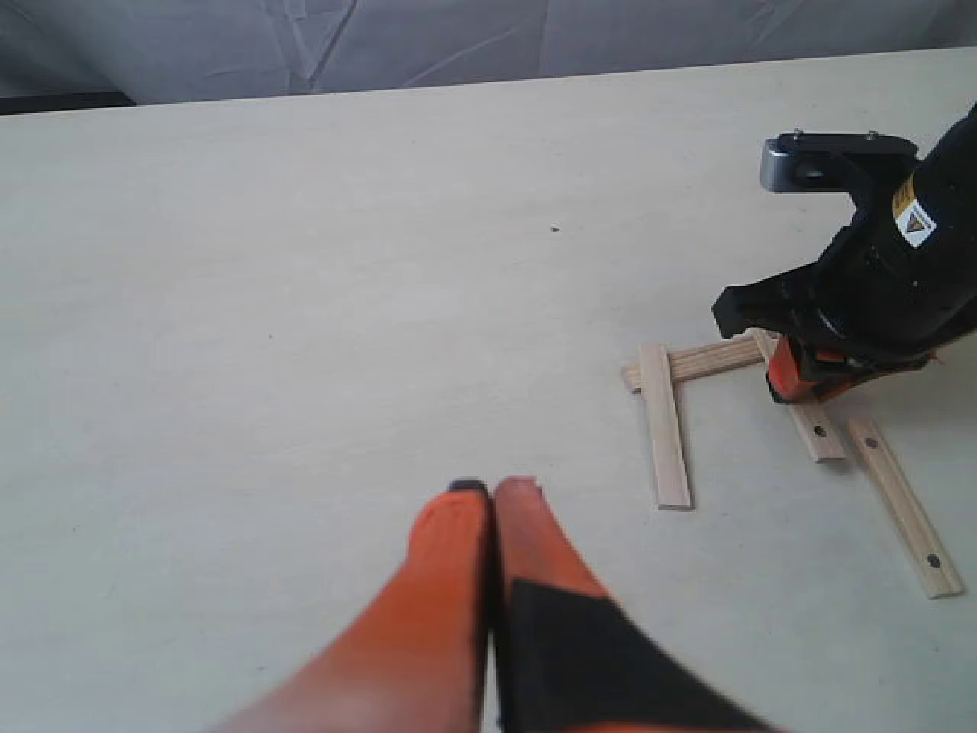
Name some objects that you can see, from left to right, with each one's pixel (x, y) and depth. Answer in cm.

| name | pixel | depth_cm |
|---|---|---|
| wooden stick | [661, 411] | 46.0 |
| wooden stick | [696, 362] | 49.1 |
| wooden stick | [817, 434] | 46.5 |
| wooden stick | [939, 578] | 41.1 |

